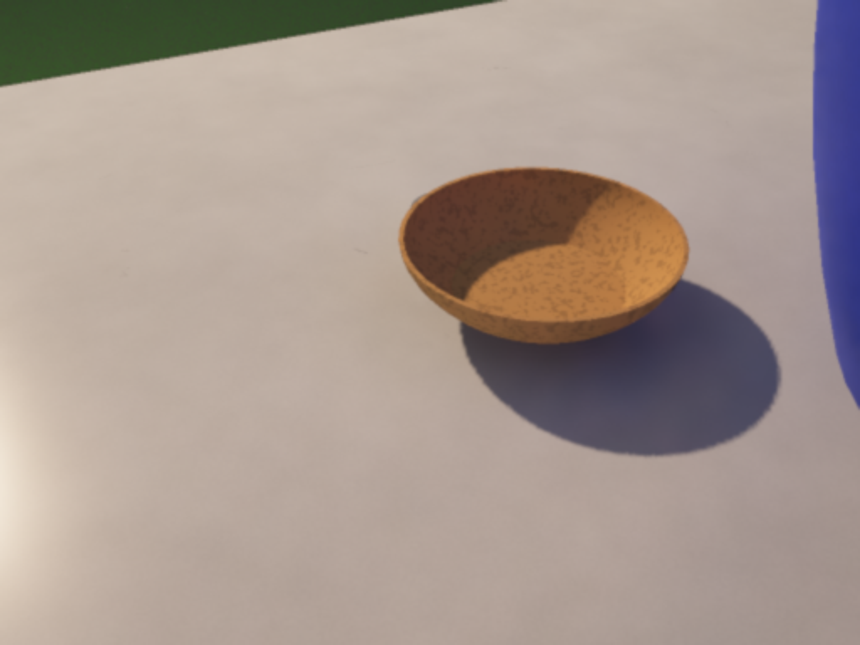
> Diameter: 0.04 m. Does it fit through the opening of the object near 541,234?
yes
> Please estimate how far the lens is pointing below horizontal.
approximately 37°
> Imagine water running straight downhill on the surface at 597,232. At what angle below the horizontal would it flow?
approximately 42°
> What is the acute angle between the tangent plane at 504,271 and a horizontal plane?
approximately 0°
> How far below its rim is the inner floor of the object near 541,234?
approximately 0.02 m
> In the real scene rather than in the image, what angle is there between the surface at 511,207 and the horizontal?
approximately 48°
